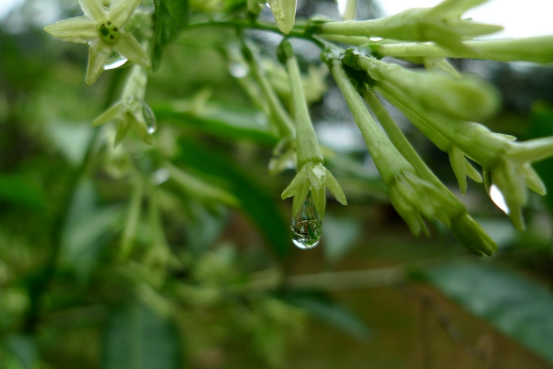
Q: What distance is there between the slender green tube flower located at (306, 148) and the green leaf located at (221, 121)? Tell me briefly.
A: Best guess: 5.8 cm.
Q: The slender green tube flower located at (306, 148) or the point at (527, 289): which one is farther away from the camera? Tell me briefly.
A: The point at (527, 289) is farther.
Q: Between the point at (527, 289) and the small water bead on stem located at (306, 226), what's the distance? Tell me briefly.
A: Best guess: 10.1 cm.
